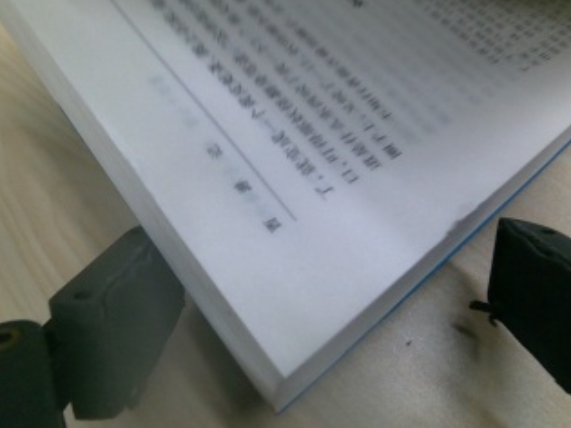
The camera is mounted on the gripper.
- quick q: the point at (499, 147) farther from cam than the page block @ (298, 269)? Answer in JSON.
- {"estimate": true}
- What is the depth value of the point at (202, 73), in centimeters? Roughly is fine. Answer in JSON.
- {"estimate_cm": 8}
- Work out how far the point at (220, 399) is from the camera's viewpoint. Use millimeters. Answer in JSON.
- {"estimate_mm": 95}
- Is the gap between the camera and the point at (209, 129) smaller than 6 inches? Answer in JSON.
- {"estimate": true}
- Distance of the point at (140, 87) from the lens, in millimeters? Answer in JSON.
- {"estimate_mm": 81}
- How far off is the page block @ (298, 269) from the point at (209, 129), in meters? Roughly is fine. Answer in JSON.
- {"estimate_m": 0.03}
